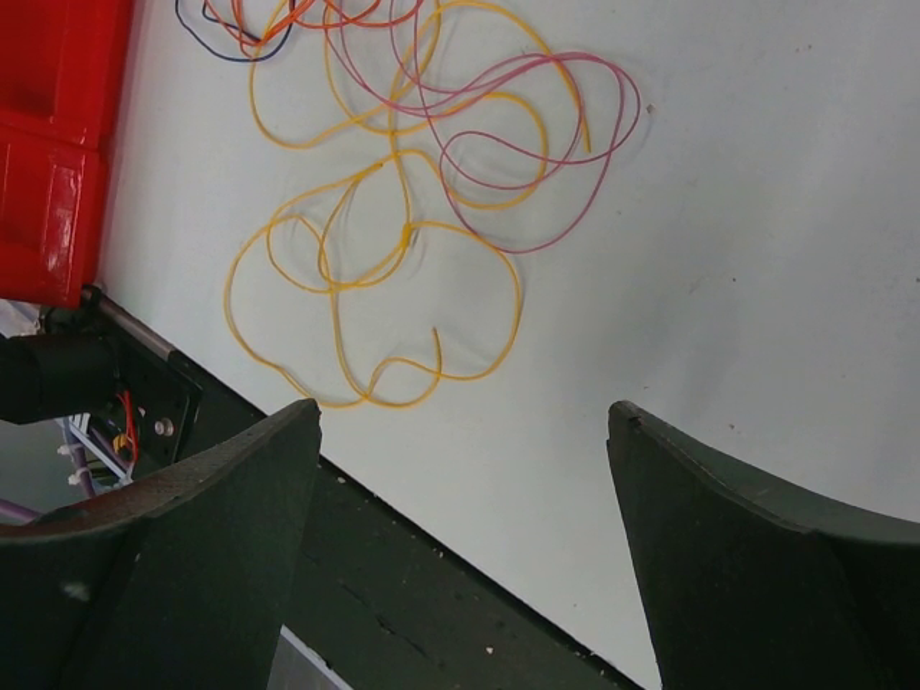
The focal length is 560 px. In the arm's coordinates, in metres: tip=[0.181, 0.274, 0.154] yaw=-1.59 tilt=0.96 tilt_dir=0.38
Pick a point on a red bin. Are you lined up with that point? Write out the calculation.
Red bin: at (58, 130)
Going straight down, the gripper lands at: (604, 376)
Offset right in the image ≈ -0.359 m
Offset up in the image ≈ 0.160 m
Image right, in the arm's axes = (cos(yaw), sin(yaw)) = (cos(-1.59), sin(-1.59)) = (-0.019, -1.000)
Image up, in the arm's axes = (-sin(yaw), cos(yaw)) = (1.000, -0.019)
Move = offset right * image right + offset up * image up = -0.359 * (-0.019, -1.000) + 0.160 * (1.000, -0.019) = (0.167, 0.356) m
New position = tip + move = (0.181, 0.274) + (0.167, 0.356) = (0.348, 0.630) m
Length of the move = sqrt(0.167^2 + 0.356^2) = 0.393 m
Lined up (within 0.02 m)? 0.393 >= 0.02, so no
